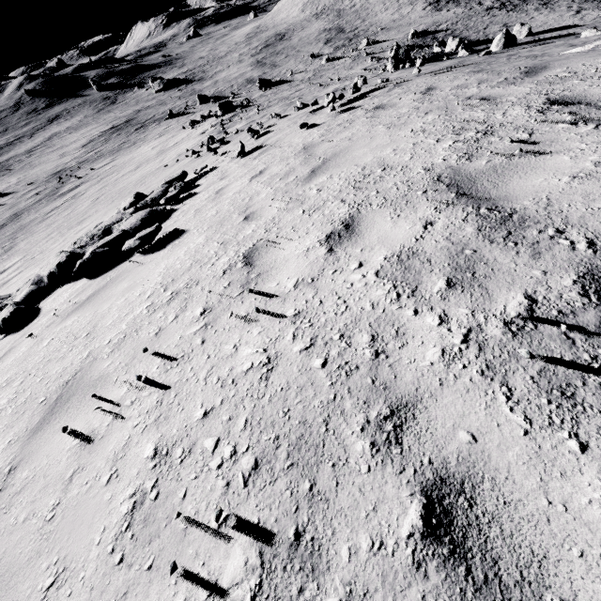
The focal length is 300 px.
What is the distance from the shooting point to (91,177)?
90.7ft

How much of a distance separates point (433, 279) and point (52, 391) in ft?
11.7

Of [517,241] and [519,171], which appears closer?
[517,241]

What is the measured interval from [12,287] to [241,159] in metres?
11.1

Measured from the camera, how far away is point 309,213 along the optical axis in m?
3.56

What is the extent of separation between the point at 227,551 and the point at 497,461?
1.14 metres

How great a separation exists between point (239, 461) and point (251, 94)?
161ft

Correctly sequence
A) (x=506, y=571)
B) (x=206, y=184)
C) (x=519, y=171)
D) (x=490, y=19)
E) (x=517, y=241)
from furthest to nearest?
(x=490, y=19)
(x=206, y=184)
(x=519, y=171)
(x=517, y=241)
(x=506, y=571)

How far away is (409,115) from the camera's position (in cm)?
526

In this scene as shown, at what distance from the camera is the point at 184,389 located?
2.08 meters

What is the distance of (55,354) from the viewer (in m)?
3.58

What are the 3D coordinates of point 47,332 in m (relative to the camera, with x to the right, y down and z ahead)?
(-3.67, 0.47, 4.36)

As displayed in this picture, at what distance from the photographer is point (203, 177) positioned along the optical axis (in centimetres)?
963

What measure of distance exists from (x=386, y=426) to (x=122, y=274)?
198 inches

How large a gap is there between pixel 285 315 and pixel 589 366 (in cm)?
166

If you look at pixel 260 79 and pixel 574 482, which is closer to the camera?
pixel 574 482

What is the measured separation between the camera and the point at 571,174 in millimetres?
2350

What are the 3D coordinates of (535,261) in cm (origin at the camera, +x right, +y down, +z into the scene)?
(143, -24, 182)

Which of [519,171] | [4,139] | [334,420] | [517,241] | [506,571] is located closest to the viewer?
[506,571]

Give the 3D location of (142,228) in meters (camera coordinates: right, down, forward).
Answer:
(-3.79, -1.72, 7.20)

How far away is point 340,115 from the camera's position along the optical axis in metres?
8.00

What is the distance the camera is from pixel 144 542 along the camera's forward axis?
1.38m

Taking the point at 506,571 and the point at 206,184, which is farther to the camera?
the point at 206,184
